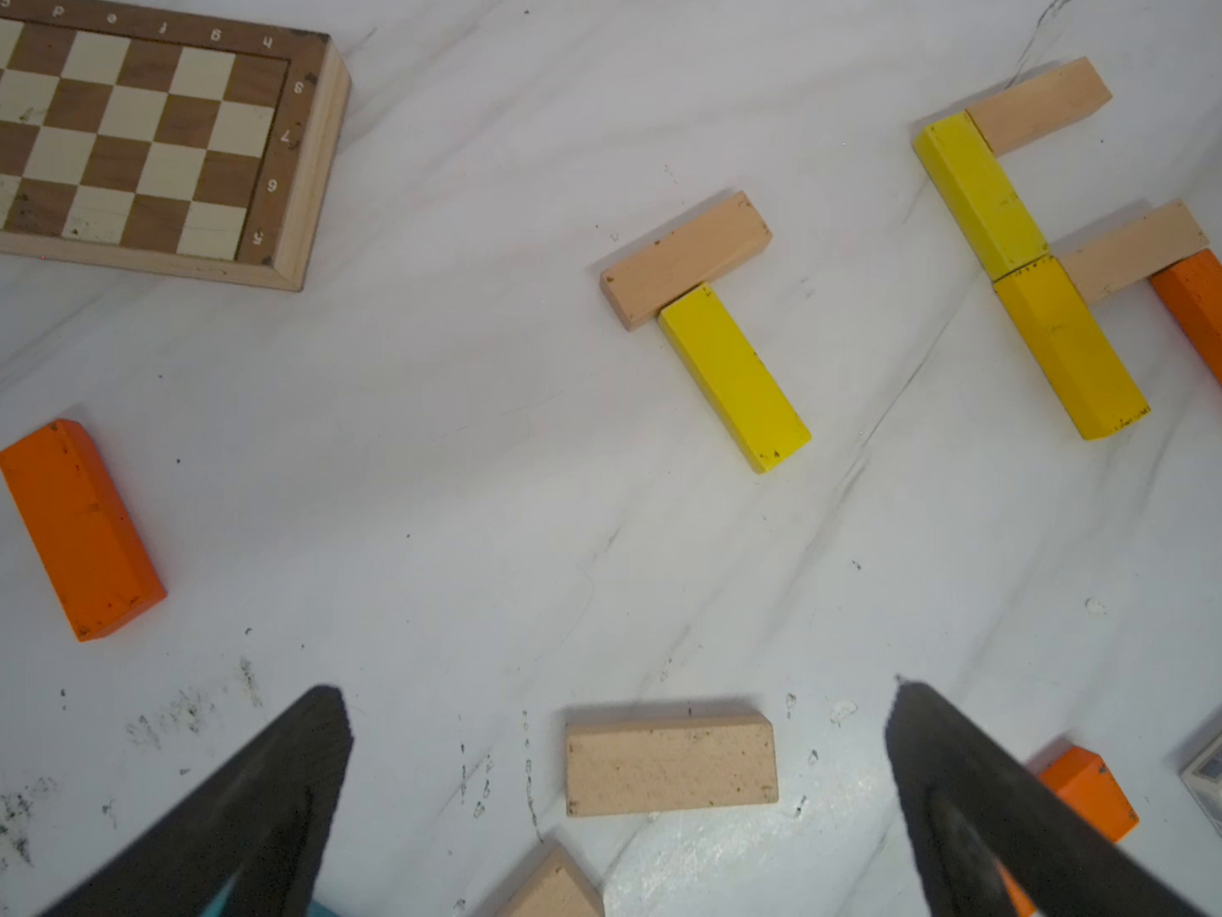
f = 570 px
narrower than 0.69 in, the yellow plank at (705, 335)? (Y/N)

N

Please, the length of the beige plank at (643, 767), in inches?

The actual length of the beige plank at (643, 767) is close to 3.4 in.

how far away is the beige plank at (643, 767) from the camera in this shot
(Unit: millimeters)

The distance between the lens and the beige plank at (643, 767) is 237 mm.

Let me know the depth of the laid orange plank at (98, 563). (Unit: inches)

The camera is separated from the laid orange plank at (98, 563) by 9.5 in.

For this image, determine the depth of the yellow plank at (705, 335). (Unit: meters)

The distance between the lens and the yellow plank at (705, 335) is 0.281 m.

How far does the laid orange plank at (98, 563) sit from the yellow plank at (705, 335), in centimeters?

The yellow plank at (705, 335) and the laid orange plank at (98, 563) sit about 28.2 cm from each other.

